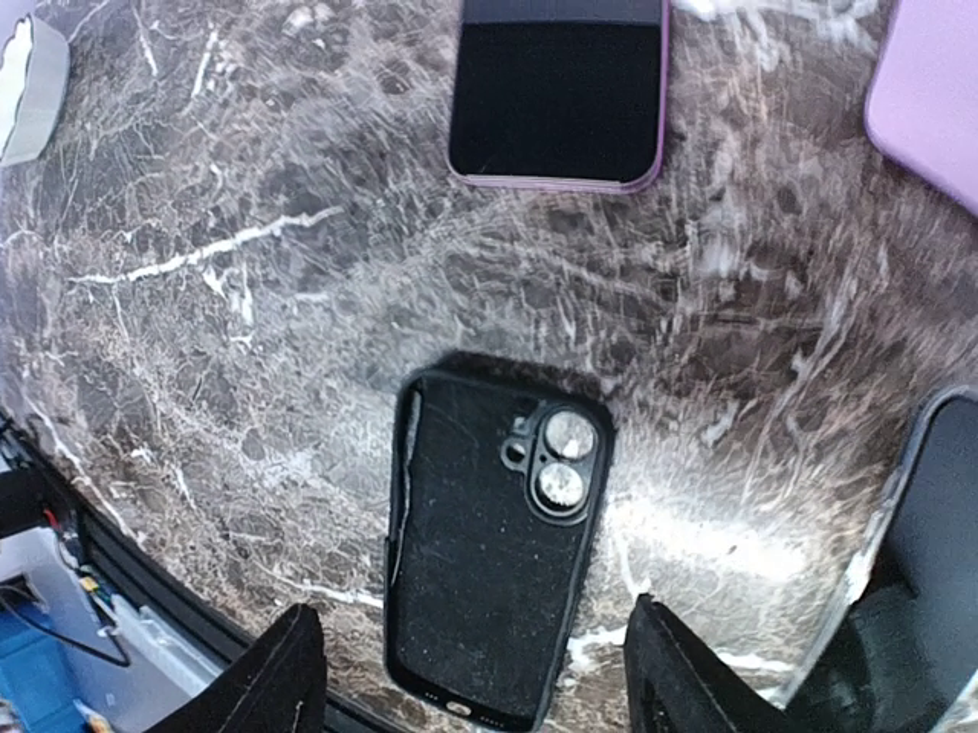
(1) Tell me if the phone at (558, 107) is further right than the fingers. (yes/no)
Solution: yes
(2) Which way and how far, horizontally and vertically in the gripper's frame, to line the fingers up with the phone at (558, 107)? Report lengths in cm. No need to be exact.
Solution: right: 3 / up: 10
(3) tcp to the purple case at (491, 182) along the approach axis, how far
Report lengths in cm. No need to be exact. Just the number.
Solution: 11
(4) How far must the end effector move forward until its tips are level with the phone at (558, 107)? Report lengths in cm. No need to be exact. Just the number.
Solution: 11
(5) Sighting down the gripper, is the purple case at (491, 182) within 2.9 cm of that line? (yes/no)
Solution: no
